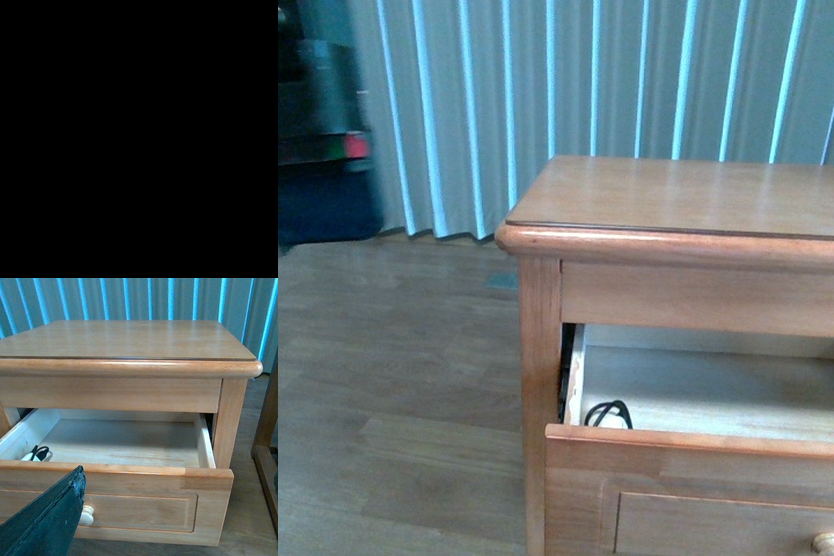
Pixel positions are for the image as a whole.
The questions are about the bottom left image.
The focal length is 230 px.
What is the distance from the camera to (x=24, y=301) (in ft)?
5.289

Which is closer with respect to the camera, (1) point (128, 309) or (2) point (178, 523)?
(2) point (178, 523)

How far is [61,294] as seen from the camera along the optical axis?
1.535m

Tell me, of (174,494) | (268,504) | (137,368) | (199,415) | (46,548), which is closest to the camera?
(46,548)

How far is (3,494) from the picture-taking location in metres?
0.323

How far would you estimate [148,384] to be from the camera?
36.3 cm

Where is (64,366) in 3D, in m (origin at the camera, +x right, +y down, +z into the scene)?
(-0.112, -0.076, 0.354)

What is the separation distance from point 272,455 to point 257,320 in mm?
973

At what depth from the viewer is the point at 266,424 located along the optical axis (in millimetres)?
775

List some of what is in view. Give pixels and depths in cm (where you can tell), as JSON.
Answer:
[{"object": "counter", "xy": [116, 339]}, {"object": "knob", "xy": [87, 514], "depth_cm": 29.9}, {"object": "drawer", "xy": [145, 478], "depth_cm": 27.4}]

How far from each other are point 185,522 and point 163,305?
4.650 feet

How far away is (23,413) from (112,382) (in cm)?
22.7

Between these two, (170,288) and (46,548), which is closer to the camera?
(46,548)

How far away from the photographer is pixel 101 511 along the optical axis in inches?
12.38

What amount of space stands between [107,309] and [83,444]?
1281mm

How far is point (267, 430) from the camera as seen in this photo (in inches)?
30.94

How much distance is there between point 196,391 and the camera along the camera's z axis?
1.180 ft

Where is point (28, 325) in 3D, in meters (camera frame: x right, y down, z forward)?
(-0.785, -0.652, 1.697)
